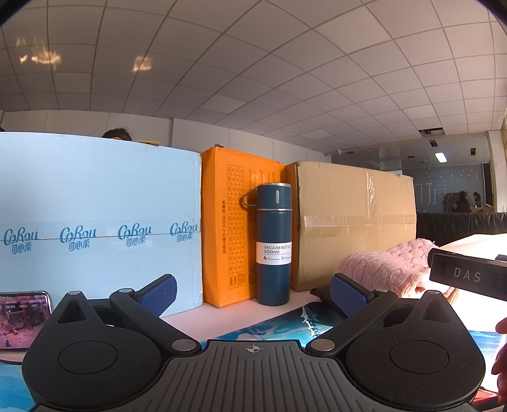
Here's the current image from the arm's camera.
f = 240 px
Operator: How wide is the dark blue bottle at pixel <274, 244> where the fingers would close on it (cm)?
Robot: 6.5 cm
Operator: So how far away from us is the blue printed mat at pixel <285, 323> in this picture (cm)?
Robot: 33.6 cm
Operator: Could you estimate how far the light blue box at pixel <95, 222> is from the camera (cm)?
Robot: 27.0 cm
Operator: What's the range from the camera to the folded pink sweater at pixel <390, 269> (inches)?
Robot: 10.4 in
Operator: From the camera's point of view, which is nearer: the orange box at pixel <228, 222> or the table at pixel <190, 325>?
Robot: The table
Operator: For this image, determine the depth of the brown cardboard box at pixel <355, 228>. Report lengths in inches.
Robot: 20.8 in
